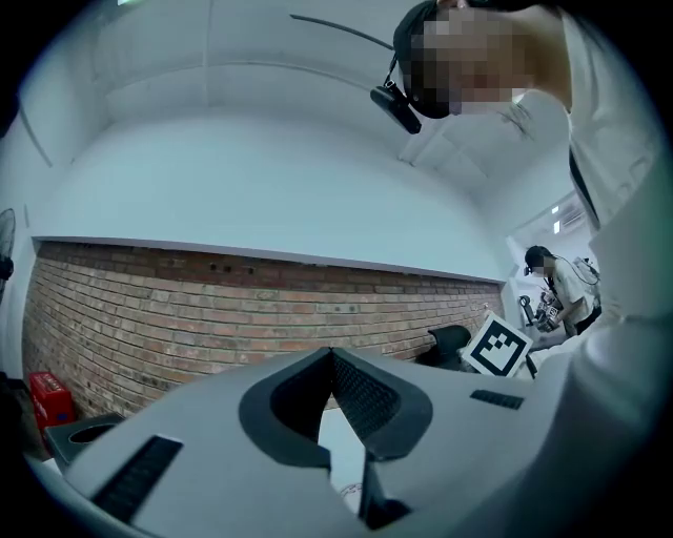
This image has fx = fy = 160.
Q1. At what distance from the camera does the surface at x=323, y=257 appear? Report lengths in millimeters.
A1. 805 mm

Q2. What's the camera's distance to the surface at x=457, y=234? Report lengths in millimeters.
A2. 1475 mm

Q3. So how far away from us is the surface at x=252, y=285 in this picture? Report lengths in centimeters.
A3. 74.8 cm

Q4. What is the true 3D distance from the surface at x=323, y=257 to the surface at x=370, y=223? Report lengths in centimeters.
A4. 42.7 cm

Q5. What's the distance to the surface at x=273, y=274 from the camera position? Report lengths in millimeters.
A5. 805 mm

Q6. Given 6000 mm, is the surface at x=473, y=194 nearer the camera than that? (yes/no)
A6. yes

